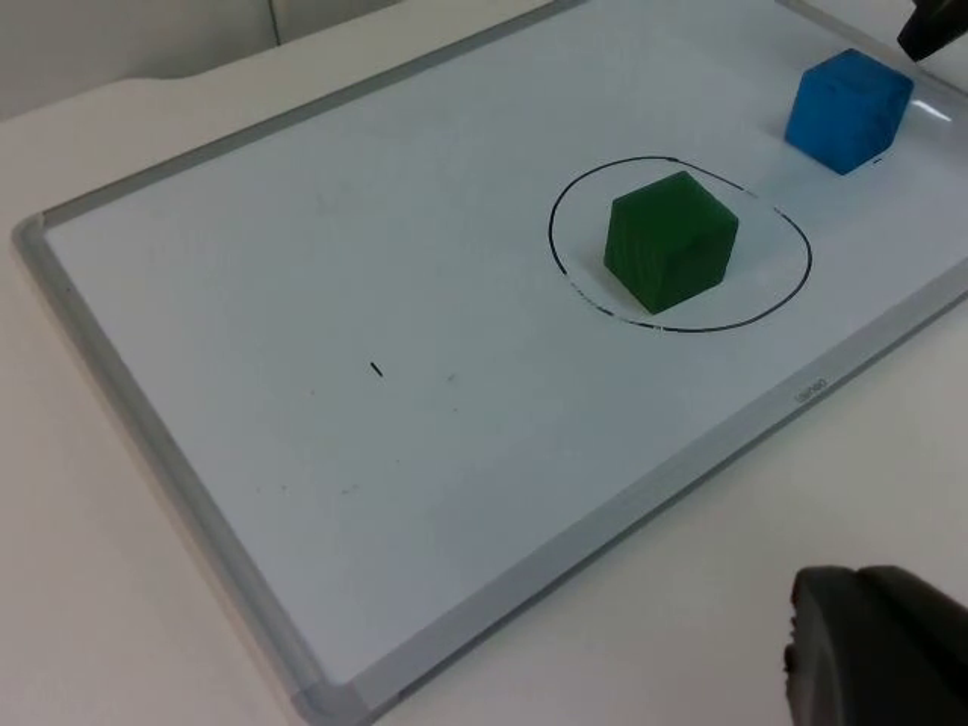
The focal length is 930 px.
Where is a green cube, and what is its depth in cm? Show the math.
Location: (670, 230)
Edge pixels: (610, 268), (731, 212)
Apparent size = √((731 − 610)² + (268 − 212)²) = 133 px
Actual size ≈ 7.2 cm
Depth = focal length × actual size ÷ apparent size = 930 × 7.2 ÷ 133 = 50.3 cm
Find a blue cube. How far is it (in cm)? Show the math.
Location: (852, 99)
Edge pixels: (800, 86), (894, 136)
Apparent size = √((894 − 800)² + (136 − 86)²) = 106 px
Actual size ≈ 6.9 cm
Depth = focal length × actual size ÷ apparent size = 930 × 6.9 ÷ 106 = 60.5 cm
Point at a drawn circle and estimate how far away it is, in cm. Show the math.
Location: (772, 265)
Edge pixels: (557, 200), (791, 300)
Apparent size = √((791 − 557)² + (300 − 200)²) = 254 px
Actual size ≈ 15.6 cm
Depth = focal length × actual size ÷ apparent size = 930 × 15.6 ÷ 254 = 57.1 cm
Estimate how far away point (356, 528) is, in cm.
43.6
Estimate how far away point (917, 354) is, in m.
0.501
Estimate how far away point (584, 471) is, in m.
0.454
